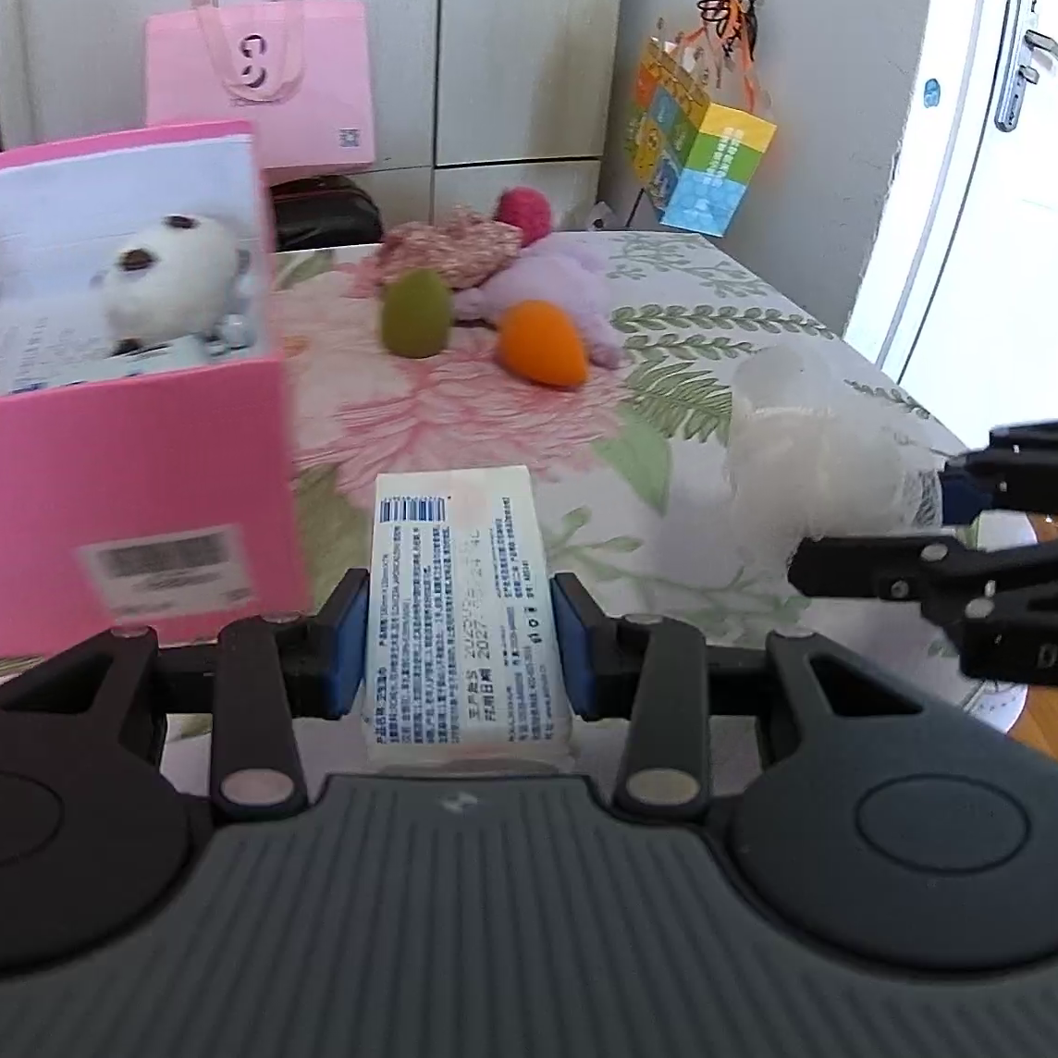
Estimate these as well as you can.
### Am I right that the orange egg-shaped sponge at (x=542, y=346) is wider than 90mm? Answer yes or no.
No

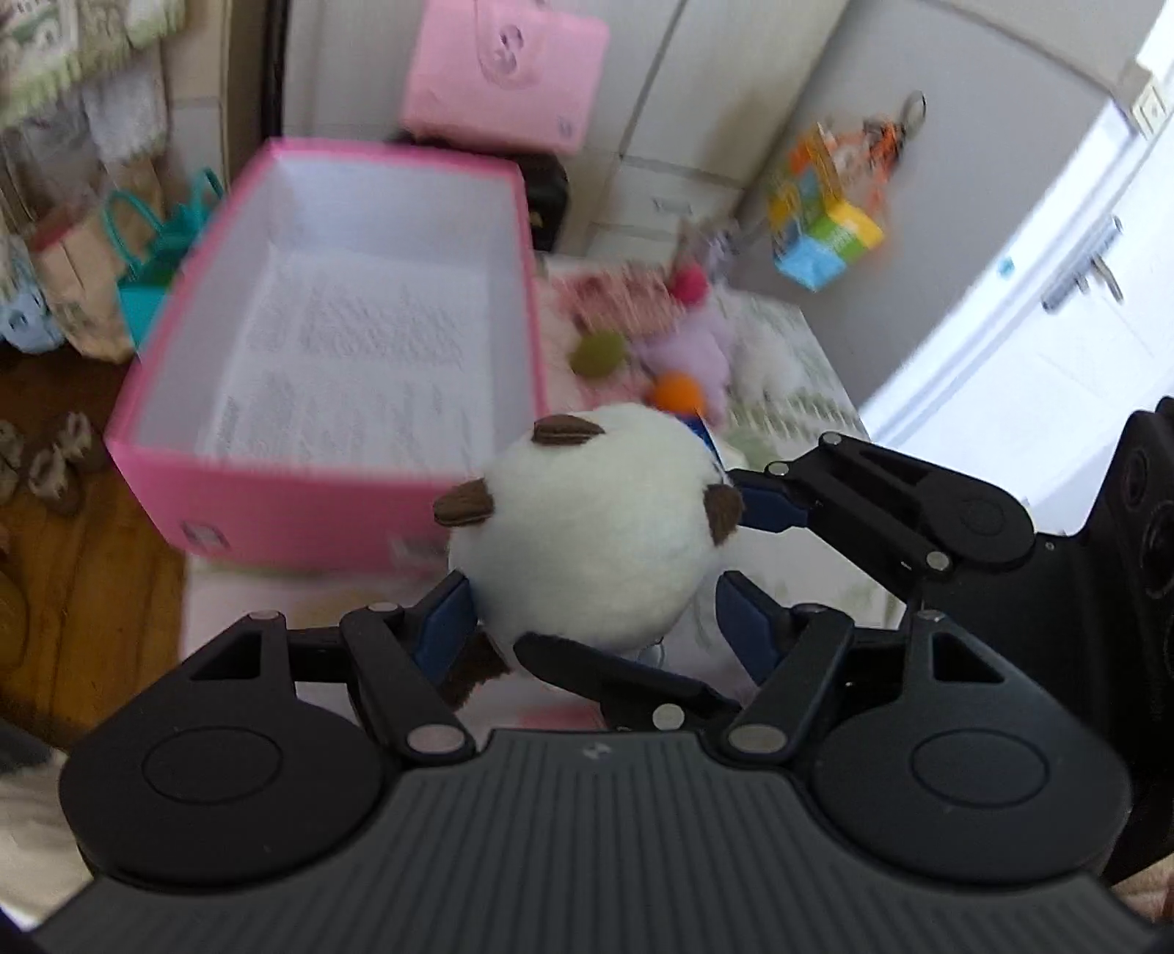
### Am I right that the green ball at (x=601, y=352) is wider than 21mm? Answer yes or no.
Yes

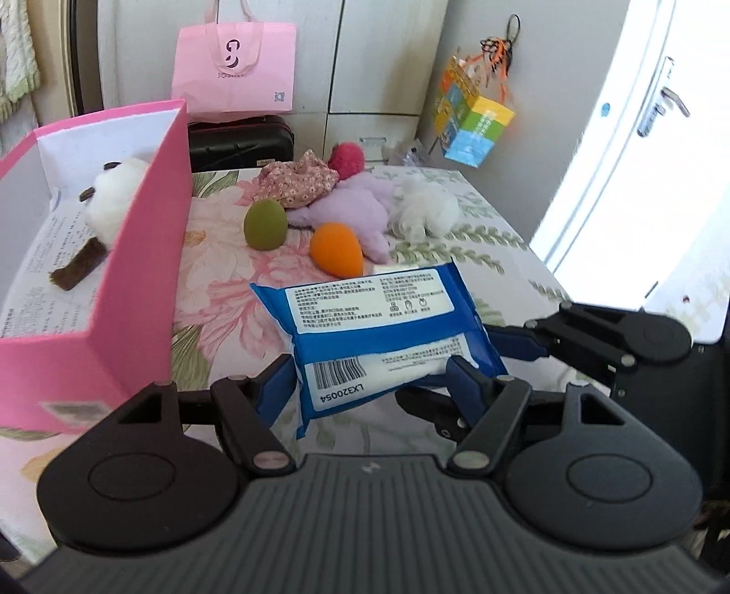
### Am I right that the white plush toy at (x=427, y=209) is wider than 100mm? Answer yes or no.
No

